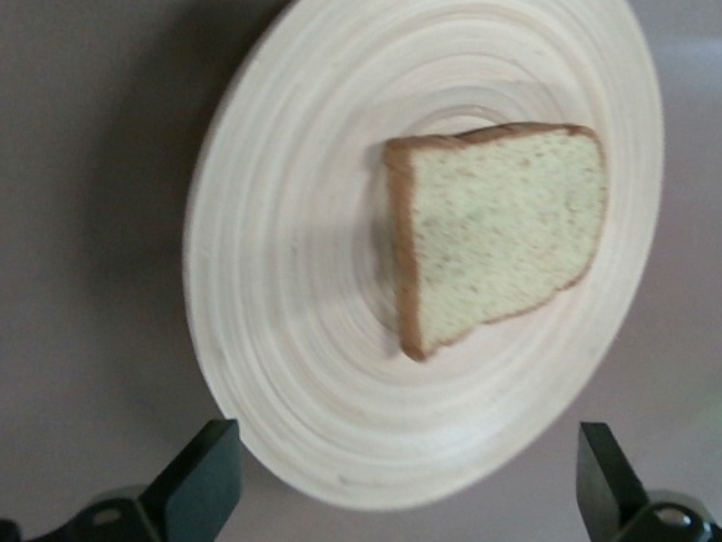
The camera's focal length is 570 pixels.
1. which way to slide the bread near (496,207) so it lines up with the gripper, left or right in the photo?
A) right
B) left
B)
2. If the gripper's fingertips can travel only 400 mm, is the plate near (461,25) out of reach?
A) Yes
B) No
B)
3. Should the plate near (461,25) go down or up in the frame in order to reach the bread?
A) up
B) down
B)
